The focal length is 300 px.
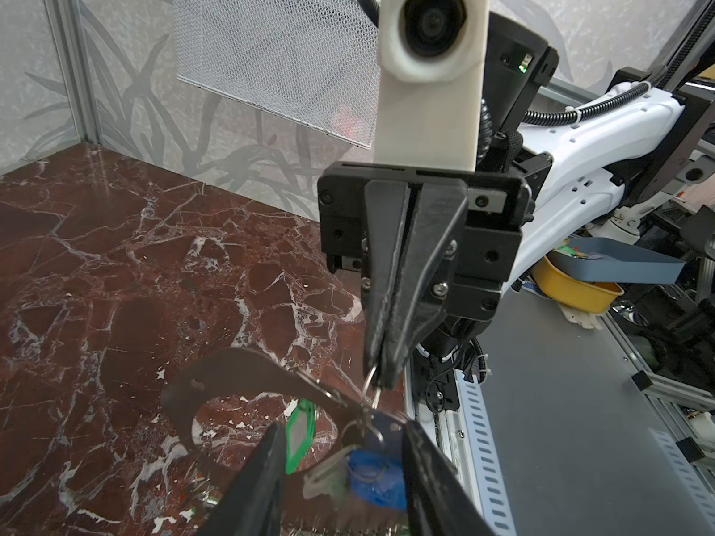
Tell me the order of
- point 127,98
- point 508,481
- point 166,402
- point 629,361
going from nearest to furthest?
point 166,402 → point 508,481 → point 127,98 → point 629,361

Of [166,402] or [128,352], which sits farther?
[128,352]

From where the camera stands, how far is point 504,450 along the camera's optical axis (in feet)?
1.390

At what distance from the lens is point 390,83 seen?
0.127 m

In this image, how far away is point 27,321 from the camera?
1.095ft

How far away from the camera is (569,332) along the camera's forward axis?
0.681 meters

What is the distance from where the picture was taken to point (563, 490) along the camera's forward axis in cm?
41.2

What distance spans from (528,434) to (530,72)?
461 mm

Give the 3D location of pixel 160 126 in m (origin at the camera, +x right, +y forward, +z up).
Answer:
(-0.437, 0.644, 0.292)

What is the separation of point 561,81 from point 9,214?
0.912 metres

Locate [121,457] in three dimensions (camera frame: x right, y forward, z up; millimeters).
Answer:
(-228, 280, -171)

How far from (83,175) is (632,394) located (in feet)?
3.626

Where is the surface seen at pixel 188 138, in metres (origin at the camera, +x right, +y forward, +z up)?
(-0.380, 0.656, 0.270)

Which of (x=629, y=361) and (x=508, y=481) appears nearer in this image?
(x=508, y=481)

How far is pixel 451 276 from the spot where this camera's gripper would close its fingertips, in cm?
8.6

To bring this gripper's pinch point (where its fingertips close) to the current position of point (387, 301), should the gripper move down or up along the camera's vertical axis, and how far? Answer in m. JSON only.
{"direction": "up", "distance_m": 0.040}

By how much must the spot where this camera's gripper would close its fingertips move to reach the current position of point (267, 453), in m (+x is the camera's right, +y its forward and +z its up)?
(-0.019, -0.017, 0.005)

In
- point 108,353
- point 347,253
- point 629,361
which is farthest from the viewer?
point 629,361

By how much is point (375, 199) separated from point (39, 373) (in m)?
0.407

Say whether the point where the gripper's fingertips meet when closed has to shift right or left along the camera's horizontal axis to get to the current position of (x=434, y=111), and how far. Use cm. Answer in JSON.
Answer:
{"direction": "right", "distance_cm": 3.8}

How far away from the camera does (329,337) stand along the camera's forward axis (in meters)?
0.463

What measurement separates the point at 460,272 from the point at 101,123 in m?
0.850

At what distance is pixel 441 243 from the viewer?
0.116 m

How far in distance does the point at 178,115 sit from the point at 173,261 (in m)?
0.353

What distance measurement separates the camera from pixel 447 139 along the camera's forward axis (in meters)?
0.139

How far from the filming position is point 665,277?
61.1 cm
